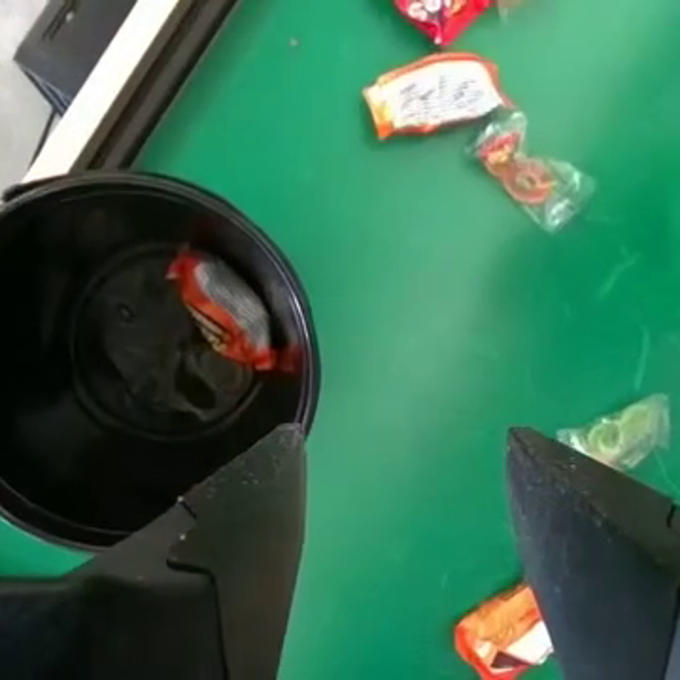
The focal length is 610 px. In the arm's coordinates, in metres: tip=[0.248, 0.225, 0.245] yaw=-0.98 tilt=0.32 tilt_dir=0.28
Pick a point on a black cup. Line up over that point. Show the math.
Black cup: pixel (76, 441)
Going straight down, the gripper lands at: (330, 358)
Offset right in the image ≈ -0.132 m
Offset up in the image ≈ -0.038 m
Image right, in the arm's axes = (cos(yaw), sin(yaw)) = (cos(-0.98), sin(-0.98)) = (0.557, -0.830)
Image up, in the arm's axes = (-sin(yaw), cos(yaw)) = (0.830, 0.557)
Move = offset right × image right + offset up × image up = -0.132 × (0.557, -0.830) + (-0.038) × (0.830, 0.557) = (-0.105, 0.088) m
Goal = tip + move = (0.248, 0.225) + (-0.105, 0.088) = (0.143, 0.313) m
Distance to move = √((-0.105)² + 0.088²) = 0.137 m
Already lined up (within 0.02 m)? 0.137 ≥ 0.02, so no
